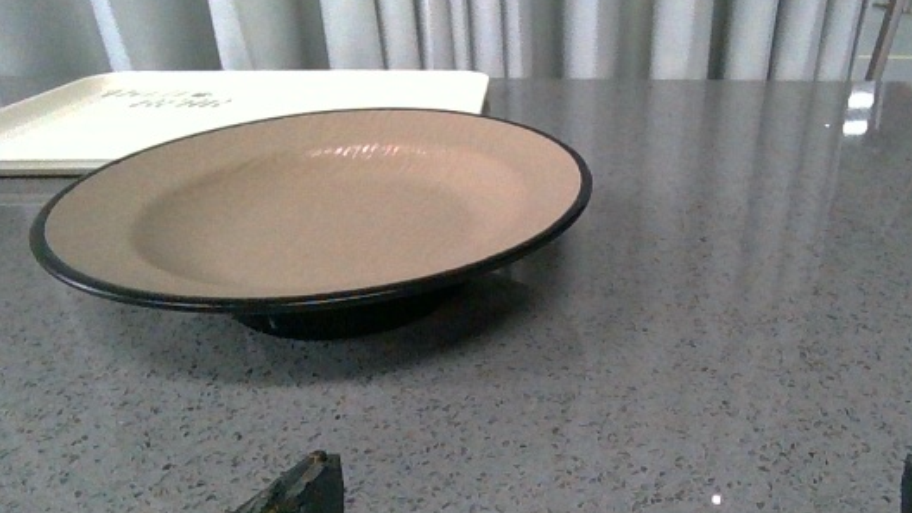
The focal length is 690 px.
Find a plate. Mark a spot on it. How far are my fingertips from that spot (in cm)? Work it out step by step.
Where the fingertips would meet: pixel (605, 473), depth ≈ 10.0 cm
Plate: pixel (346, 208), depth ≈ 35.1 cm
Ahead = object depth − fingertip depth = 35.1 − 10.0 = 25.1 cm
Right of the fingertips ≈ -11.3 cm
Down from the fingertips ≈ -7.9 cm
Total distance = √(ahead² + right² + down²) = √(25.1² + (-11.3)² + (-7.9)²) = 28.6 cm
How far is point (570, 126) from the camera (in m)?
0.55
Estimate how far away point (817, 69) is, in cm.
71.0
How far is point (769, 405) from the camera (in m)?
0.24
